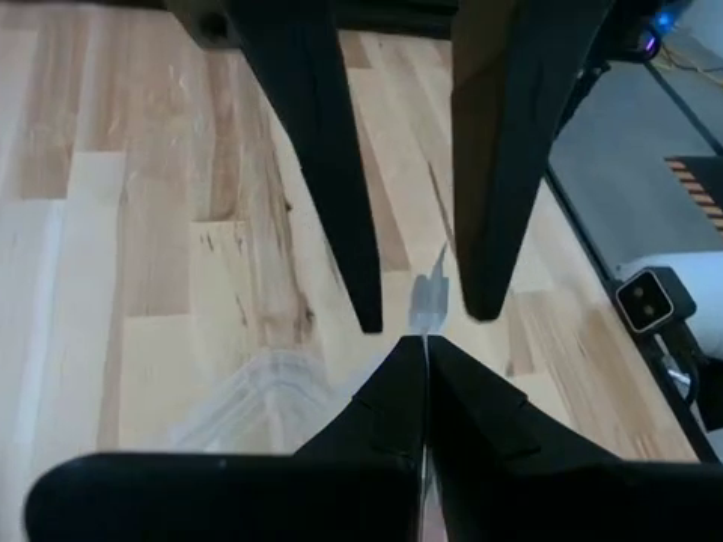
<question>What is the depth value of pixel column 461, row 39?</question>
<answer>115 millimeters</answer>
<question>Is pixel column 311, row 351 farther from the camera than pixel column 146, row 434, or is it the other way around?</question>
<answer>pixel column 311, row 351</answer>
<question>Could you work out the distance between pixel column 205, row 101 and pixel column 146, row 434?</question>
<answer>322 millimeters</answer>
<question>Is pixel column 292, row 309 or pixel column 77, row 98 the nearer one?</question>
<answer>pixel column 292, row 309</answer>
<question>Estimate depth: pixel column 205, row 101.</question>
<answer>475 millimeters</answer>
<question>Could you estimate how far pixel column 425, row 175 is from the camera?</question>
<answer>487 millimeters</answer>
